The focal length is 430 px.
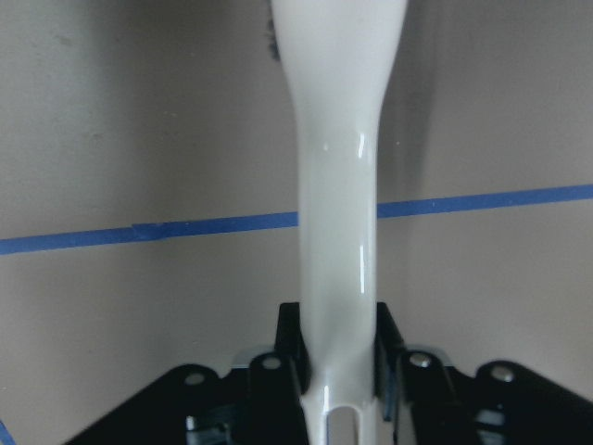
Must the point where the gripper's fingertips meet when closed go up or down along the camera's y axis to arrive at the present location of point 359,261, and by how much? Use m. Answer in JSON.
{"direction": "up", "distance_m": 0.026}

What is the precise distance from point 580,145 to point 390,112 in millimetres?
114

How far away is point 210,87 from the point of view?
0.21 metres

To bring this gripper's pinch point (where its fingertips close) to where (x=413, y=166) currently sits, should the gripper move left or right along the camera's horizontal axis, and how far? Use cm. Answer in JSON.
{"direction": "right", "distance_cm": 5.0}

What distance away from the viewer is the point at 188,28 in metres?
0.20

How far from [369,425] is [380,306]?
0.127 feet

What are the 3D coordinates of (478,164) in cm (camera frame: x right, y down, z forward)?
(9.8, -3.2, 24.5)

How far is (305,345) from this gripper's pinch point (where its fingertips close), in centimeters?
2.2

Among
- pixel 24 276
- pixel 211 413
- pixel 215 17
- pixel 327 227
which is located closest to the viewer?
pixel 211 413

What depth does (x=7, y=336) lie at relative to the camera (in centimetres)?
27.5

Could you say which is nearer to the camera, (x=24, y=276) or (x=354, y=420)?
(x=354, y=420)

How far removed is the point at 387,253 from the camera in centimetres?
26.9

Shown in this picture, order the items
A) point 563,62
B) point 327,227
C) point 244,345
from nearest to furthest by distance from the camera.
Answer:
point 327,227
point 563,62
point 244,345

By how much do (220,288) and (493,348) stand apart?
205 mm

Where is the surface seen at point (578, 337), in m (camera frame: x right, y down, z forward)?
(0.205, 0.087, 0.322)

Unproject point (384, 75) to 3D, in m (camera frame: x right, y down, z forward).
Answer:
(0.025, -0.045, 0.133)

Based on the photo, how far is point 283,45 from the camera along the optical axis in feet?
0.43

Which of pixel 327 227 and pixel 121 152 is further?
pixel 121 152

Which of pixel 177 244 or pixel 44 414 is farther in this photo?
pixel 44 414

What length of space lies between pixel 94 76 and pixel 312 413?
0.18m

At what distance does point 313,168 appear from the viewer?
13.4 centimetres

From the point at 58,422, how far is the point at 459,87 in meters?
0.35

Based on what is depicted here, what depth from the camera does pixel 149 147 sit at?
8.78 inches

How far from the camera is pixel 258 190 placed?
241 millimetres

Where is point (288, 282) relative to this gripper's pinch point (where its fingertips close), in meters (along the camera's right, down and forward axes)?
(-0.021, 0.000, 0.114)

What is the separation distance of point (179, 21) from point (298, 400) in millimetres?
173

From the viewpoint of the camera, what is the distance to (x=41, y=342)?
11.04 inches
